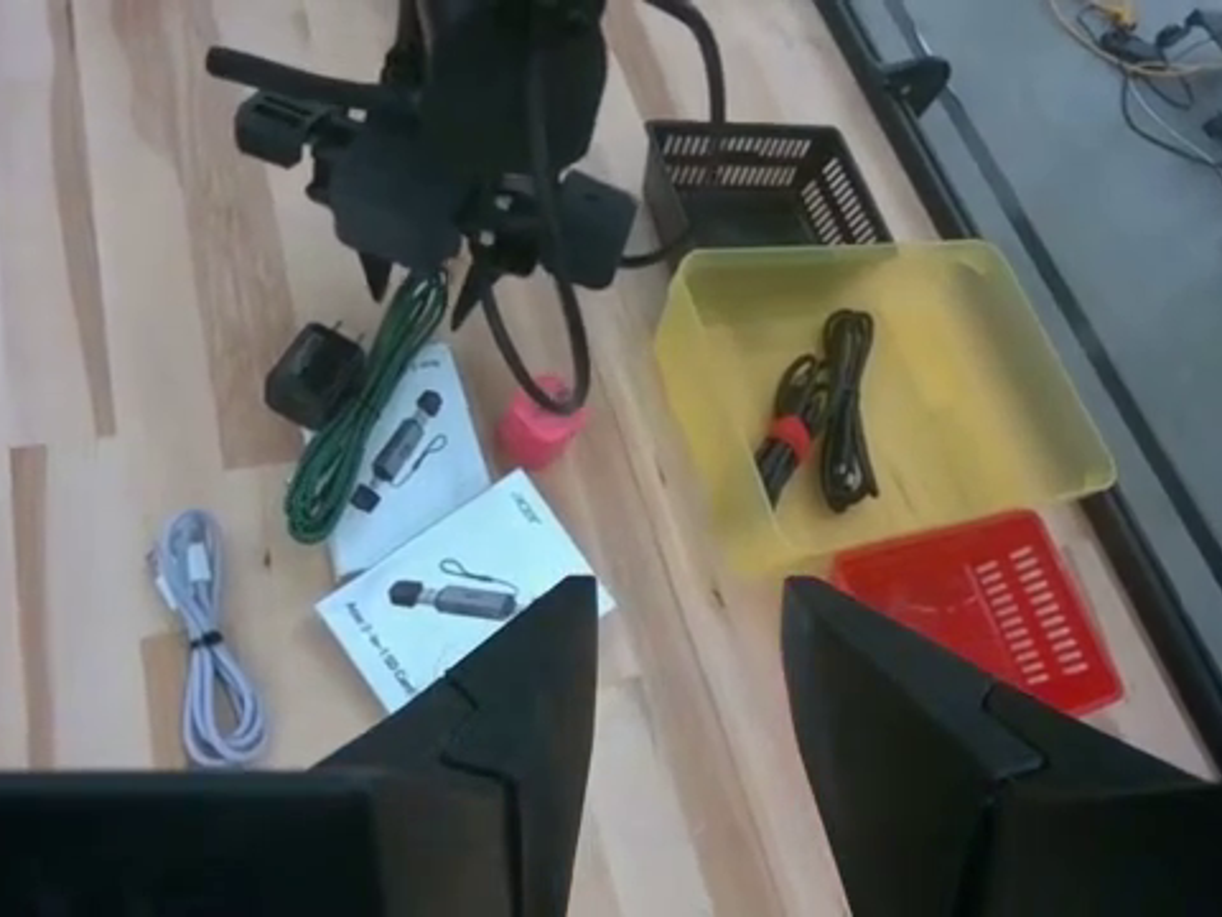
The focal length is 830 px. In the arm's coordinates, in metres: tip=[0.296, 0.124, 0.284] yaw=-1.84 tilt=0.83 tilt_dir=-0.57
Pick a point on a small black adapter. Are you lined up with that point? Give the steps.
Small black adapter: pixel (314, 378)
Going straight down, the gripper lands at: (425, 770)
Error right in the image ≈ -0.073 m
Error up in the image ≈ 0.168 m
Image right, in the arm's axes = (cos(yaw), sin(yaw)) = (cos(-1.84), sin(-1.84)) = (-0.266, -0.964)
Image up, in the arm's axes = (-sin(yaw), cos(yaw)) = (0.964, -0.266)
Move = error right * image right + error up * image up = -0.073 * (-0.266, -0.964) + 0.168 * (0.964, -0.266) = (0.181, 0.026) m
Goal = tip + move = (0.296, 0.124) + (0.181, 0.026) = (0.477, 0.150) m
Distance to move = sqrt(0.181^2 + 0.026^2) = 0.183 m
Lined up (within 0.02 m)? 0.183 >= 0.02, so no
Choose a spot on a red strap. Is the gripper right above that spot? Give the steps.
Red strap: pixel (790, 431)
Going straight down, the gripper lands at: (425, 770)
Error right in the image ≈ 0.186 m
Error up in the image ≈ 0.189 m
Image right, in the arm's axes = (cos(yaw), sin(yaw)) = (cos(-1.84), sin(-1.84)) = (-0.266, -0.964)
Image up, in the arm's axes = (-sin(yaw), cos(yaw)) = (0.964, -0.266)
Move = error right * image right + error up * image up = 0.186 * (-0.266, -0.964) + 0.189 * (0.964, -0.266) = (0.133, -0.230) m
Goal = tip + move = (0.296, 0.124) + (0.133, -0.230) = (0.429, -0.106) m
Distance to move = sqrt(0.133^2 + (-0.230)^2) = 0.266 m
Lined up (within 0.02 m)? 0.266 >= 0.02, so no
